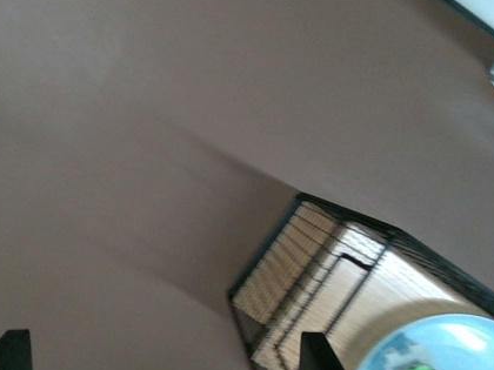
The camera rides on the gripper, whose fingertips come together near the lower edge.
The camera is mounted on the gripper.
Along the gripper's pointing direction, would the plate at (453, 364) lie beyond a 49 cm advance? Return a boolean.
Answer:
false
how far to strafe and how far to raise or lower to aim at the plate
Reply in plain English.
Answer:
To center the plate on the tool axis, the gripper moves 23.4 cm to the right and 11.3 cm down.
